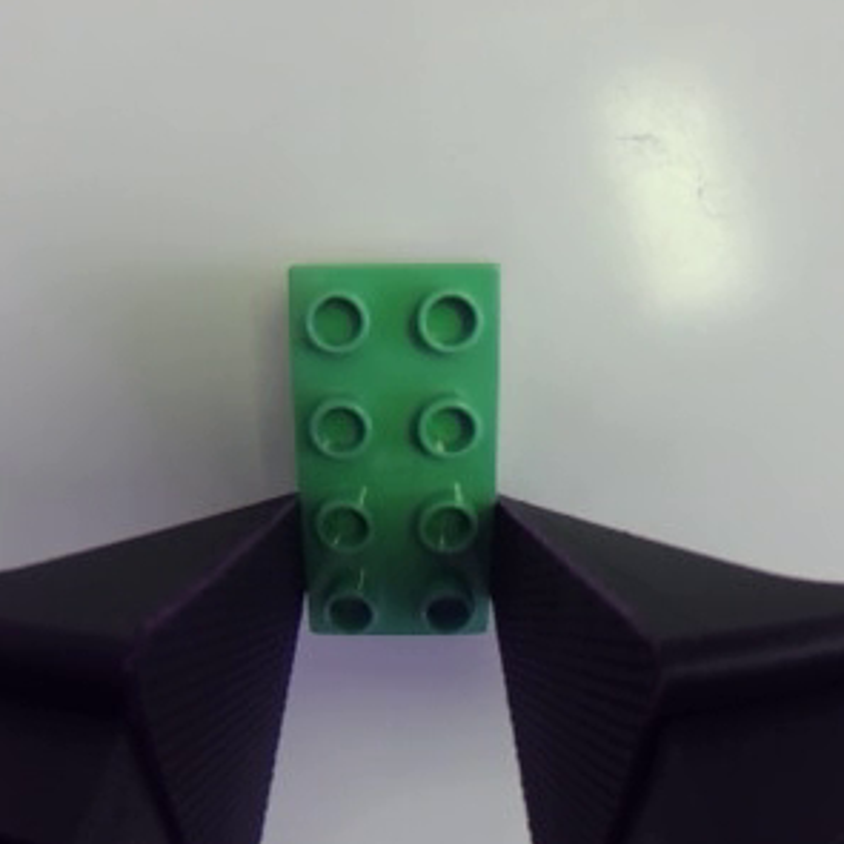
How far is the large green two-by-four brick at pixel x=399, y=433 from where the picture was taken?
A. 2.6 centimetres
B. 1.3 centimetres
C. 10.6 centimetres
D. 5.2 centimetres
C.
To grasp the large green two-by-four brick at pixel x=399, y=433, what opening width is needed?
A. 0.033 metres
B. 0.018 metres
A.
